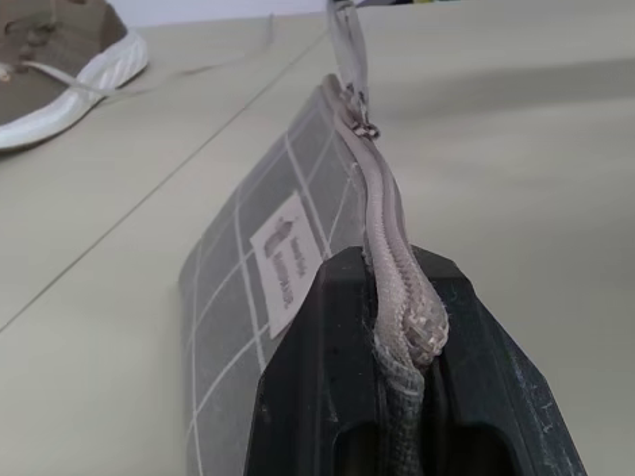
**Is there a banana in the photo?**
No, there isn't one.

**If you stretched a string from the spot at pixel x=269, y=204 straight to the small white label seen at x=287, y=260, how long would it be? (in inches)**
1.3in

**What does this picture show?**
A dark gripper holds the edge of a grey fabric item with a grid pattern and a pale label above a light surface, with part of a brown and white object in the corner.

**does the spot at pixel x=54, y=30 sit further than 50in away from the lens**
no

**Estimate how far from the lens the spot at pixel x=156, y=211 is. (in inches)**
13.0in

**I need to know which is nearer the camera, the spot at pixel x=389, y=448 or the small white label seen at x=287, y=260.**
the spot at pixel x=389, y=448

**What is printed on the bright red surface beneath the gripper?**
The surface is pale, not bright red.

